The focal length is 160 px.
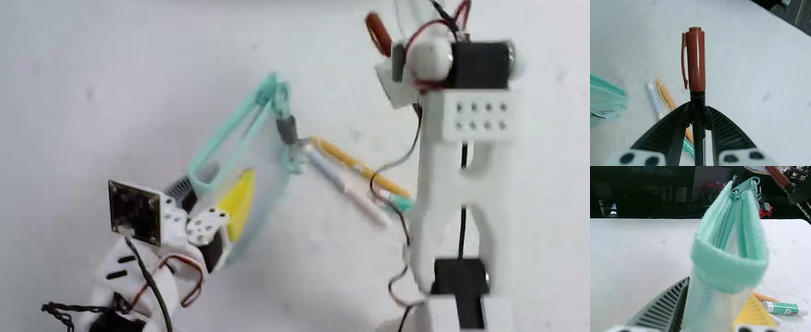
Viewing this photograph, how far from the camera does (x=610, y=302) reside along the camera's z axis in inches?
10.58

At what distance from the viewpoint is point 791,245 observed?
0.490 meters

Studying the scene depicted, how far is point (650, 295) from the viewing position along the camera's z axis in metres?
0.291

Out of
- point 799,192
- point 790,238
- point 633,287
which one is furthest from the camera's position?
point 790,238

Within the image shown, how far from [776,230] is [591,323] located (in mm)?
564

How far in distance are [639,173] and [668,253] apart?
338mm

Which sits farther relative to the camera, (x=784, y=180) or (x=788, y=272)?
(x=788, y=272)

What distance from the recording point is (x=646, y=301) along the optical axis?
0.281 metres

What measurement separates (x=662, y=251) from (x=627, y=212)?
375 mm

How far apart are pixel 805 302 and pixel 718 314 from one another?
0.329 meters

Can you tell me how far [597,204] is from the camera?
146.9cm

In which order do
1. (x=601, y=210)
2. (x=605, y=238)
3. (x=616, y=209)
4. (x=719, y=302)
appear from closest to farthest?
(x=719, y=302)
(x=605, y=238)
(x=616, y=209)
(x=601, y=210)

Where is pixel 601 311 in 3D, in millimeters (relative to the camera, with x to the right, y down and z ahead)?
(-164, 102, 255)

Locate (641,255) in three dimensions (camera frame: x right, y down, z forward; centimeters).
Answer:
(-14.1, 1.5, 36.6)

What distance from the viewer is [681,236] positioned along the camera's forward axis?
449mm

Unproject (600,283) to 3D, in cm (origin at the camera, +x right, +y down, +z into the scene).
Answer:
(-19.0, 6.5, 29.4)

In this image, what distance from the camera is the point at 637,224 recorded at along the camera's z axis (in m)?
0.467

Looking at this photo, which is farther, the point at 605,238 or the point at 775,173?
the point at 605,238

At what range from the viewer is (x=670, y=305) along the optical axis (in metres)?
0.093

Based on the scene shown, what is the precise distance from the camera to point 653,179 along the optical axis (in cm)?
56.4

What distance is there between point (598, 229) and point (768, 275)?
45.3 cm

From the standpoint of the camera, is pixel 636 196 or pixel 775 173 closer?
pixel 775 173

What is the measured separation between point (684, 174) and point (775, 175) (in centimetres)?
43.7
